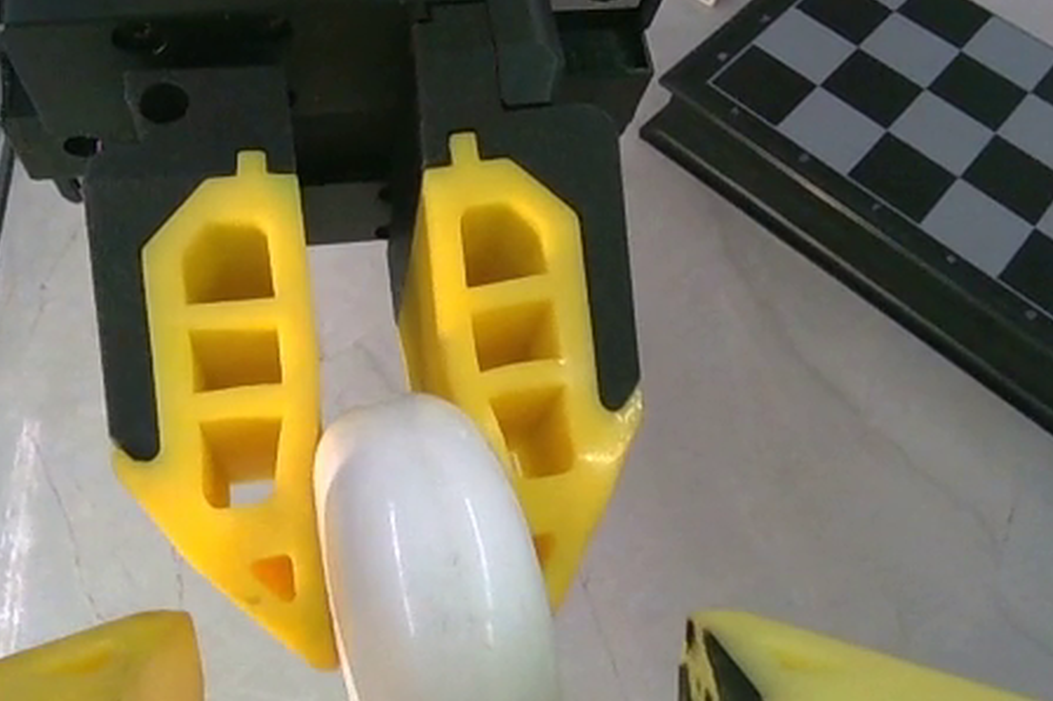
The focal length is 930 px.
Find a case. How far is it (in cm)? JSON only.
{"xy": [438, 619], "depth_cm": 9.3}
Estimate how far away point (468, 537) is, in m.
0.095
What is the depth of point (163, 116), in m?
0.121
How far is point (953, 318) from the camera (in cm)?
42.2
